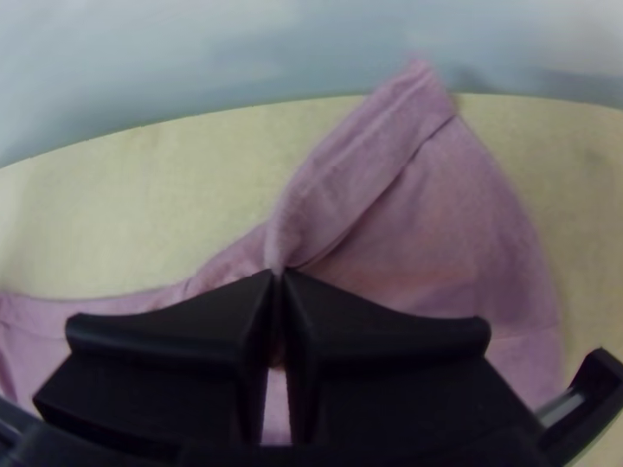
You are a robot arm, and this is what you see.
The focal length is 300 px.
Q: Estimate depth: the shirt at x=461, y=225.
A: Somewhere near 0.123 m.
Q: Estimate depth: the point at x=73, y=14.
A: Somewhere near 0.101 m.
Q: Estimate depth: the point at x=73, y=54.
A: Somewhere near 0.134 m.
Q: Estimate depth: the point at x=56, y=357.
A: Somewhere near 0.162 m.
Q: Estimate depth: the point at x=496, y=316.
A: Somewhere near 0.113 m.
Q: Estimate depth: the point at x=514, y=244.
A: Somewhere near 0.116 m.
